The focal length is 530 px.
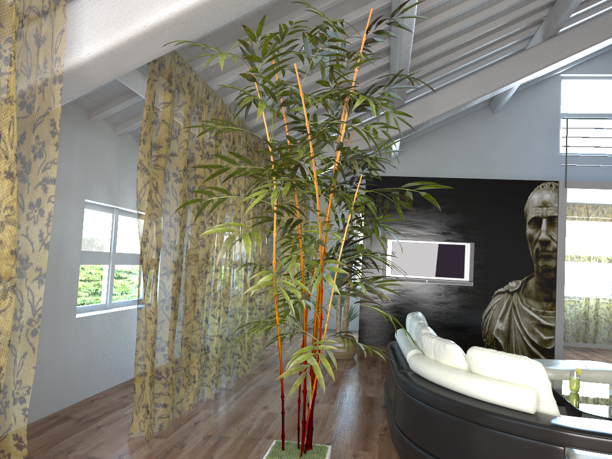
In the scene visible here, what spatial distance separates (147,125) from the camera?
434 inches

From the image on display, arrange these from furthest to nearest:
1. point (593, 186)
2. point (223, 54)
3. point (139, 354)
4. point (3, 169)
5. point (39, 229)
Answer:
point (3, 169)
point (139, 354)
point (593, 186)
point (39, 229)
point (223, 54)

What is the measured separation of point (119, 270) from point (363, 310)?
413cm

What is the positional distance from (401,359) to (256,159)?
9670 mm

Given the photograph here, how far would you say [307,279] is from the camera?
2901 millimetres

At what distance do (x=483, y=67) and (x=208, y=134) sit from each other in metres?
4.04

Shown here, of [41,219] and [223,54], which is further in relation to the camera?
[41,219]

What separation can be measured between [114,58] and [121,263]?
9.41 ft

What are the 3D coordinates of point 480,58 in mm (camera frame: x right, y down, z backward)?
(2226, -2188, -6772)

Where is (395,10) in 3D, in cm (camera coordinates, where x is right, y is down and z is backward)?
(43, -105, -254)

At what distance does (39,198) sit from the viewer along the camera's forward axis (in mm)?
6870

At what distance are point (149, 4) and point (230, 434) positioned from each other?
2.72m

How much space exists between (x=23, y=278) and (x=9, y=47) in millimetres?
2984

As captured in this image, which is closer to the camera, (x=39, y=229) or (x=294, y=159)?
(x=294, y=159)

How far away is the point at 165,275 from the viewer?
277 inches

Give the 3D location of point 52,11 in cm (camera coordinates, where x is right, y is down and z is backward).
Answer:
(-311, -267, -649)

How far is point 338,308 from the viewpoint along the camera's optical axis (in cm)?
691

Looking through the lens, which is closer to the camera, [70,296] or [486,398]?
[486,398]

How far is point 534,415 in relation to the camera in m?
2.60

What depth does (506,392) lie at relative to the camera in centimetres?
267

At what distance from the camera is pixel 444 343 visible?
124 inches

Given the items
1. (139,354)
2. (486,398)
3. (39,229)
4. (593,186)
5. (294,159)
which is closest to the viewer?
(294,159)

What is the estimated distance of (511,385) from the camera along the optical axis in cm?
269
